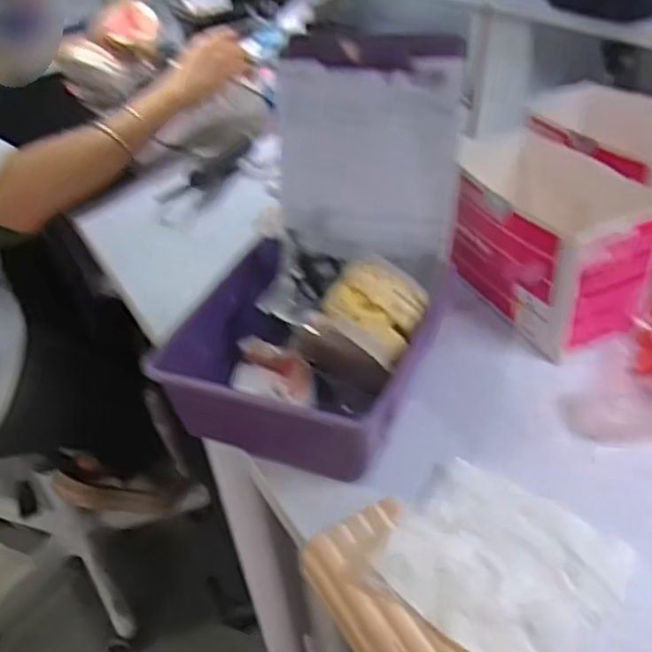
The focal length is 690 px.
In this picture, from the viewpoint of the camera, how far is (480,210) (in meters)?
0.507

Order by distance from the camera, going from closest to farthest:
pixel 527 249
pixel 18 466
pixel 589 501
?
pixel 589 501 → pixel 527 249 → pixel 18 466

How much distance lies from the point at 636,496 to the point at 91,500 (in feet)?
3.729

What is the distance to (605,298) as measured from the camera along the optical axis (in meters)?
0.490

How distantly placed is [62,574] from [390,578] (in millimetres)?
1179

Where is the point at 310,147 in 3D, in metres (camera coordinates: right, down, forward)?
(-0.012, -0.135, 0.524)

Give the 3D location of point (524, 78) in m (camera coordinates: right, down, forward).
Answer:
(0.203, -0.253, 0.705)

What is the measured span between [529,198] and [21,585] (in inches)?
48.03

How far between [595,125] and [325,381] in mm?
364

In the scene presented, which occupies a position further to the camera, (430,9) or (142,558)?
(142,558)

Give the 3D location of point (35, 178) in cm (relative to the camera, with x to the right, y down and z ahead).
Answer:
(-31.7, -16.1, 75.6)

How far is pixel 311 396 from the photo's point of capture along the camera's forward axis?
471 millimetres

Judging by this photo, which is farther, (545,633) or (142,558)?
(142,558)

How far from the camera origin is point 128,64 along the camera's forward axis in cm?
108.6

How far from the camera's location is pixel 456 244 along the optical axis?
0.547 m

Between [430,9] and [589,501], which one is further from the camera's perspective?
[430,9]

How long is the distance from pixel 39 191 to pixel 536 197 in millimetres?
528

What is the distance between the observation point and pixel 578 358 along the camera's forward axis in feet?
1.647

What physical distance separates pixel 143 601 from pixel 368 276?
1098 millimetres

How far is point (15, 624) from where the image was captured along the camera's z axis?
4.318ft

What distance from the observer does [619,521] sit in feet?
1.299

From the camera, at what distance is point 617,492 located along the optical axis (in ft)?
1.353

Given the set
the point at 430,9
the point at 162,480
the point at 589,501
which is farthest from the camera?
the point at 162,480
